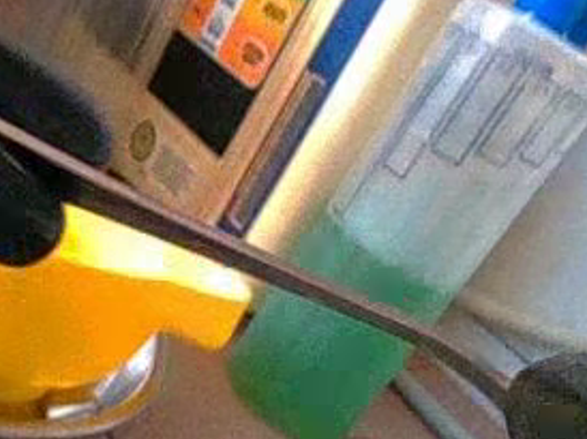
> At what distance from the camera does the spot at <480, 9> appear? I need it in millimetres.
Roughly 314mm.
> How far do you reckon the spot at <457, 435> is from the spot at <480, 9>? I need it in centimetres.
Roughly 19.9cm.
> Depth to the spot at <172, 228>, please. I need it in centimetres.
Roughly 13.8cm.
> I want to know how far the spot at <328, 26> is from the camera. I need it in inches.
Roughly 13.8in.
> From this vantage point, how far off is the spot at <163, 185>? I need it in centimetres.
Roughly 39.8cm.
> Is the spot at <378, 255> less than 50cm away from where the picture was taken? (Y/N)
Y.
